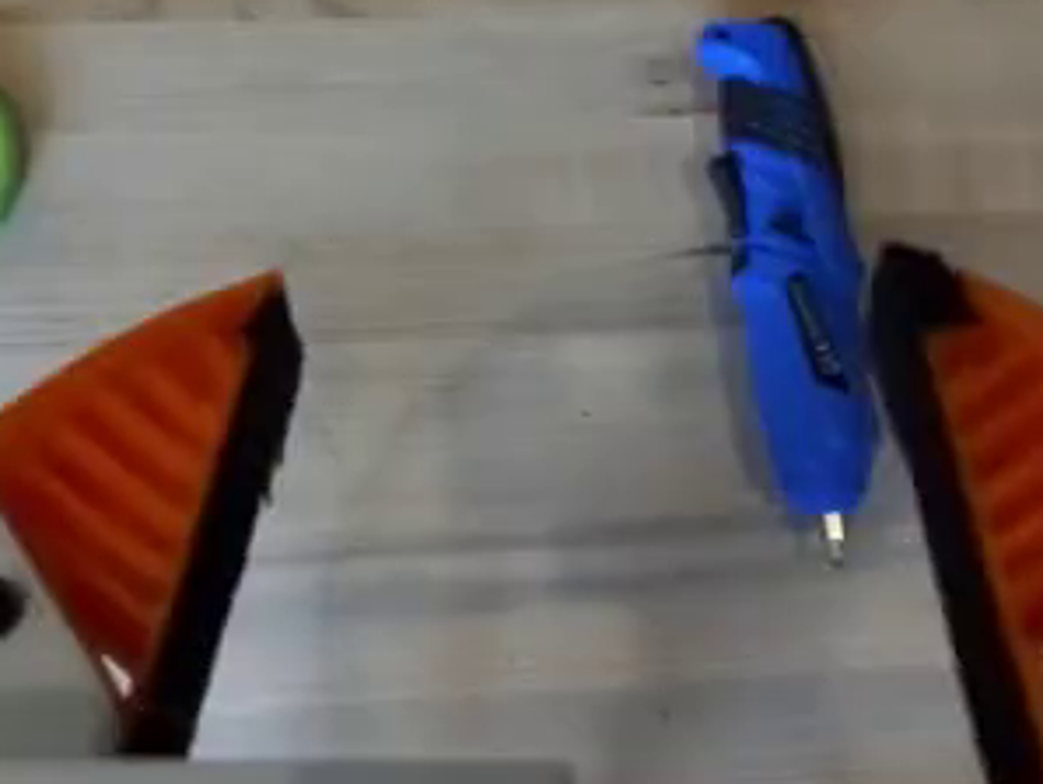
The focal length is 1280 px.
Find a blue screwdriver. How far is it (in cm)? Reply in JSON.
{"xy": [782, 180], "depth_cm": 53.1}
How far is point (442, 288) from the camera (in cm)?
54.9
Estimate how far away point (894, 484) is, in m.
0.556
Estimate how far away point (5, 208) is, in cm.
53.0
